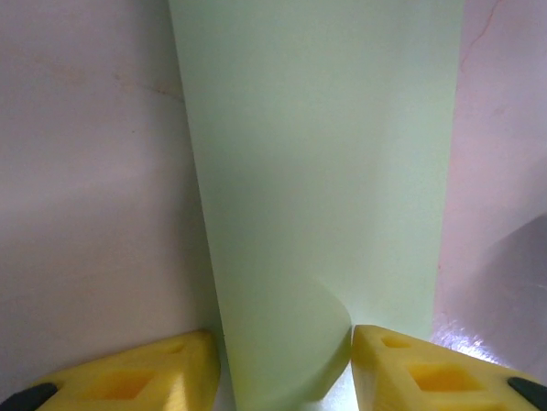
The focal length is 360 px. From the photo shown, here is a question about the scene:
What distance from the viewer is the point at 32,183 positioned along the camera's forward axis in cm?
6.3

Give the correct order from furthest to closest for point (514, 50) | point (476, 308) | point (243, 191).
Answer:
point (476, 308) → point (514, 50) → point (243, 191)

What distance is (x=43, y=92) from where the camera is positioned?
6.1 cm

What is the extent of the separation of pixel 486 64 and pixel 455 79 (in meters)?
0.018

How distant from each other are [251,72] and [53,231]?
5.1cm

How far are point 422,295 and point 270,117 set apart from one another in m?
0.096

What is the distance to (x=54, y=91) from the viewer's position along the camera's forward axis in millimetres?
62

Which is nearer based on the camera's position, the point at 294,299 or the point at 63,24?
the point at 63,24

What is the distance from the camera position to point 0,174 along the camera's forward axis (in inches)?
2.37

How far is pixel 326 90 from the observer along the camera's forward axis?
0.091 m

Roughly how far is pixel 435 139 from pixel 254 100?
2.74 inches

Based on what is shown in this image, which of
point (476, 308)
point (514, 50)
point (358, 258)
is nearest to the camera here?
point (358, 258)

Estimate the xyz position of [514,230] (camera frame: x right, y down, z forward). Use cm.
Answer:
(11.3, 1.2, 16.7)

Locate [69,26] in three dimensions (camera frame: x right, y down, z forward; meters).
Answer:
(-0.034, -0.030, 0.060)

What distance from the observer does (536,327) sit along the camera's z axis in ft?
0.705

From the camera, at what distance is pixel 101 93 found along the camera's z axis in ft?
0.214

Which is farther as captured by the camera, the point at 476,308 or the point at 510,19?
the point at 476,308

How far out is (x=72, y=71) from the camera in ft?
0.204

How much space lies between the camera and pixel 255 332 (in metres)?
0.094

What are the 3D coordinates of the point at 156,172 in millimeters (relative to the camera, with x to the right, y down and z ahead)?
(-24, -7, 74)

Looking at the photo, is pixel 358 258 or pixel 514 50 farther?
pixel 514 50

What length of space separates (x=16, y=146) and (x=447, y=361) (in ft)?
0.290

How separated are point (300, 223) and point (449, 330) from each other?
107 mm
